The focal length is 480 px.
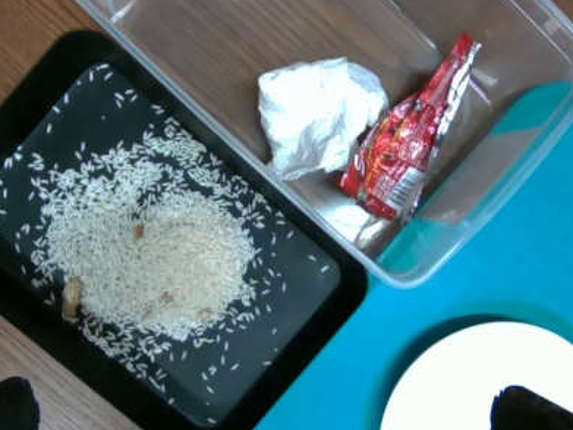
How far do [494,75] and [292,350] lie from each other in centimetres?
25.3

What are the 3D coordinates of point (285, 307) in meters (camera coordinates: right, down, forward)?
(-0.002, 0.071, 0.363)

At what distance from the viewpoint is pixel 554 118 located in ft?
0.95

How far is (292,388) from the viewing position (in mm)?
362

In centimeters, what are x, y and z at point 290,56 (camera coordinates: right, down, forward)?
(0.3, -12.0, 36.6)

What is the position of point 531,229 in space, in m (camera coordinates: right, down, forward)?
(0.194, 0.012, 0.385)

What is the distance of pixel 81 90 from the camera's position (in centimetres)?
34.7

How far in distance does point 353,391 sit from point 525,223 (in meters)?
0.19

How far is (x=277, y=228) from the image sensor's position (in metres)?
0.36

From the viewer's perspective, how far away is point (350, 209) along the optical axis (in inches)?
14.47

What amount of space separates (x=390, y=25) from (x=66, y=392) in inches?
14.71

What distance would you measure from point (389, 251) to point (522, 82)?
149mm

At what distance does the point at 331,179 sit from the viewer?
0.37 metres

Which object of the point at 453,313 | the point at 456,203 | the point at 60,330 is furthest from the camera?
the point at 453,313

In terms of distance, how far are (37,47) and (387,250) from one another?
301 millimetres

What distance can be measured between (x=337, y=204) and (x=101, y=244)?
0.589 feet

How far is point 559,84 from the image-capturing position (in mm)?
308

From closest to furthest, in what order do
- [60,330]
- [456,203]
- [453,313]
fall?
[456,203], [60,330], [453,313]

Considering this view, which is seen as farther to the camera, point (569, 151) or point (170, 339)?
point (569, 151)

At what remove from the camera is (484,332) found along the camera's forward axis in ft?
1.22

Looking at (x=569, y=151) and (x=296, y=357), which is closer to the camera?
(x=296, y=357)

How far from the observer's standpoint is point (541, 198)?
1.265 feet

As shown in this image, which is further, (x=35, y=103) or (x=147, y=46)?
(x=147, y=46)
